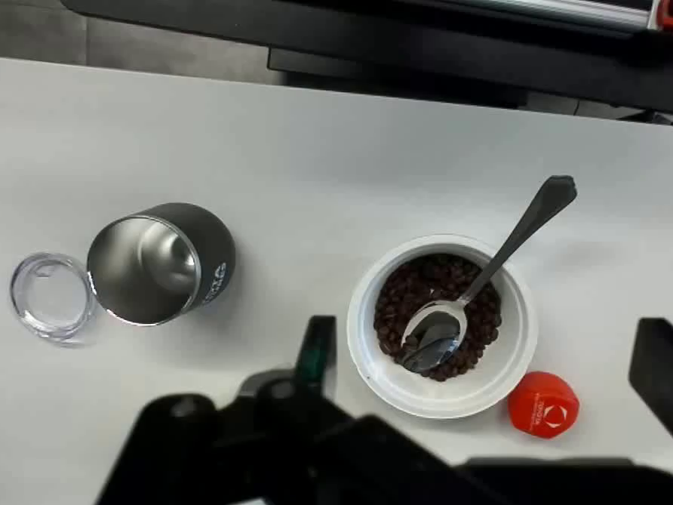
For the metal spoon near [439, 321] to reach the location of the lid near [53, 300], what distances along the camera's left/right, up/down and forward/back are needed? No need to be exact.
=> left 351 mm / up 16 mm / forward 36 mm
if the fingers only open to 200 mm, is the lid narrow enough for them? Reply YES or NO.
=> YES
